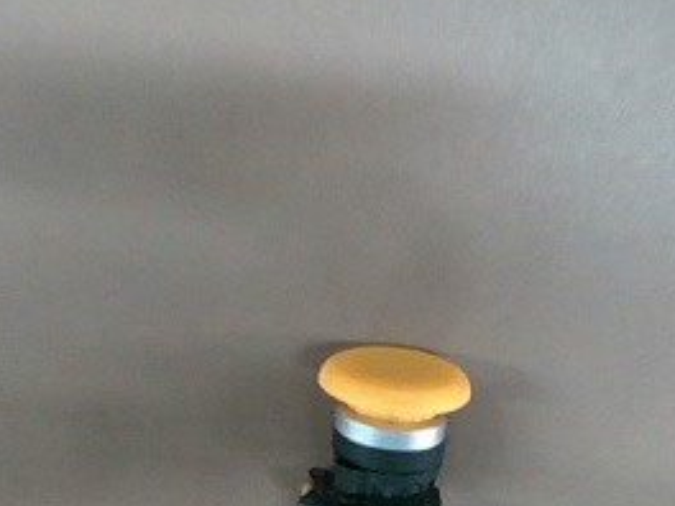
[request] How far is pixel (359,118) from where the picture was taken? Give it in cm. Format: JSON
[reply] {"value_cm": 26.1}
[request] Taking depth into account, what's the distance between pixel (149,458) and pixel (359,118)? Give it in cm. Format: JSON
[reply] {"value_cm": 11.3}
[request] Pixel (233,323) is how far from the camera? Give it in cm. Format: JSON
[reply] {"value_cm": 27.2}
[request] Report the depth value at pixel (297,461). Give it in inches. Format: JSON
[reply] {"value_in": 10.9}
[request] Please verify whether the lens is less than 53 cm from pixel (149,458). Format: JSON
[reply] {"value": true}
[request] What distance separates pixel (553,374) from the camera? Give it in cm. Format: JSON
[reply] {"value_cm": 26.7}
